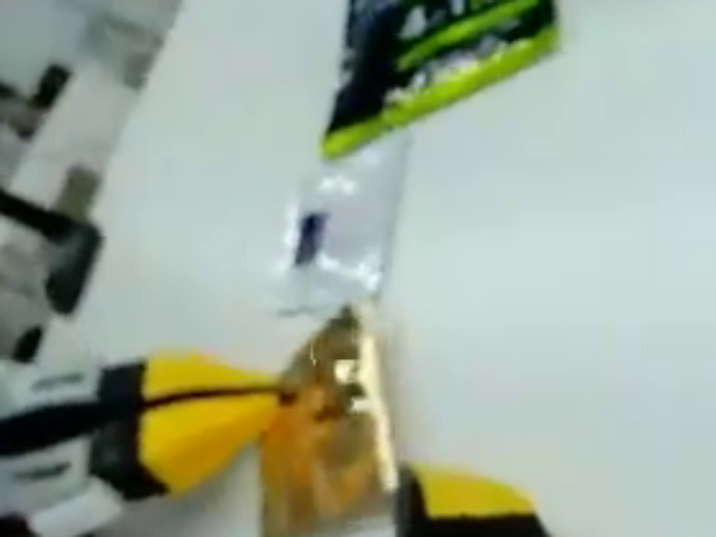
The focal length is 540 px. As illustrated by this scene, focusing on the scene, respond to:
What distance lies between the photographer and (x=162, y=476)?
167 millimetres

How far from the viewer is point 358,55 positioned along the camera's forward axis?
0.239 metres

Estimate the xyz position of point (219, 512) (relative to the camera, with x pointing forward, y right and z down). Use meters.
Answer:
(0.187, -0.047, 0.093)

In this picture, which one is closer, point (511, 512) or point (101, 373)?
point (511, 512)

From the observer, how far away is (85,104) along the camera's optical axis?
5.979 feet

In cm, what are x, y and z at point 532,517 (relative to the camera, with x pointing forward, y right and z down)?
(9.1, 3.6, 4.5)

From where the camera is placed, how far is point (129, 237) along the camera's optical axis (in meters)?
0.411

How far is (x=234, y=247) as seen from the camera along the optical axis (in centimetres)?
26.2

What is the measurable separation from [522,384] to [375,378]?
4.7 cm

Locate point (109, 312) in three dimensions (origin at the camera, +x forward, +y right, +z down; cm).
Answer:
(37.6, -18.4, 3.4)

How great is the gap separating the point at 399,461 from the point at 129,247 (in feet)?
1.072

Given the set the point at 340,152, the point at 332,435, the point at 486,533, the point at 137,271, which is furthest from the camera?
the point at 137,271

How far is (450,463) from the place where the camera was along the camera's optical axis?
0.131 meters

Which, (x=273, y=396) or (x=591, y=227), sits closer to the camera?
(x=591, y=227)

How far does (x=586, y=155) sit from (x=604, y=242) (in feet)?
0.083

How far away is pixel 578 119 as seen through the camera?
0.139m

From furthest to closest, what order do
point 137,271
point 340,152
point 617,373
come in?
1. point 137,271
2. point 340,152
3. point 617,373

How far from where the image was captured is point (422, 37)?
0.202 m

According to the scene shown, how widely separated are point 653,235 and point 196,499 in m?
0.186

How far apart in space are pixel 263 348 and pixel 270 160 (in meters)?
0.103

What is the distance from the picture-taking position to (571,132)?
0.140 m

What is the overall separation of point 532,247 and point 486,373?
0.110ft

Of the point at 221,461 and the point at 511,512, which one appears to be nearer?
the point at 511,512
